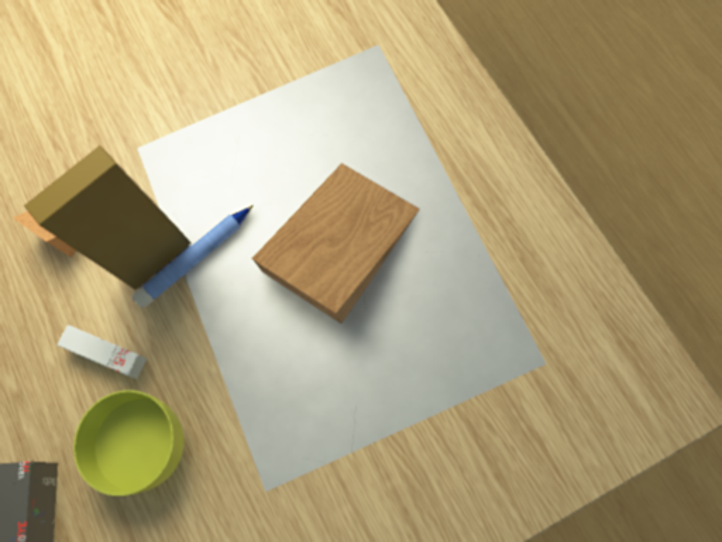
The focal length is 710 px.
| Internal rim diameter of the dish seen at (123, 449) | 8.7 cm |
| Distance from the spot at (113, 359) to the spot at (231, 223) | 16.9 cm |
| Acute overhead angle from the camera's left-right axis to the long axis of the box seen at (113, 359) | 22° |
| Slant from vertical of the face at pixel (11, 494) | 90° |
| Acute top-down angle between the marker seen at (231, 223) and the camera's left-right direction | 42° |
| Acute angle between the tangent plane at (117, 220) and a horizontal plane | 90° |
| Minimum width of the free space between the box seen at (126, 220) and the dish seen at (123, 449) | 10.4 cm |
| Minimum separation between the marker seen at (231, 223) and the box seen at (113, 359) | 4.2 cm |
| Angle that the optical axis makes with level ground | 73° |
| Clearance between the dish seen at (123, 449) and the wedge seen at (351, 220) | 15.1 cm |
